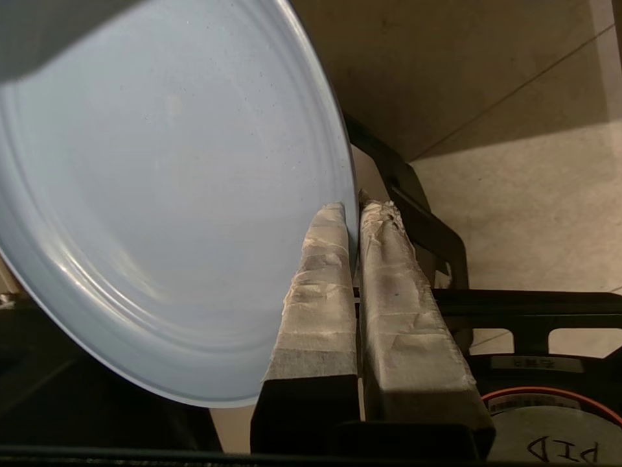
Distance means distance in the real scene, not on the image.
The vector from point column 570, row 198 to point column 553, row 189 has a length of 2.7 centimeters.
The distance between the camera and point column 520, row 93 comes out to 55.8 centimeters.
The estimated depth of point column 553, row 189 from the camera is 59.2 centimeters.
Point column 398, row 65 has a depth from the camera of 59.6 centimeters.
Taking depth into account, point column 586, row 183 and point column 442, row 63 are 26.2 centimeters apart.
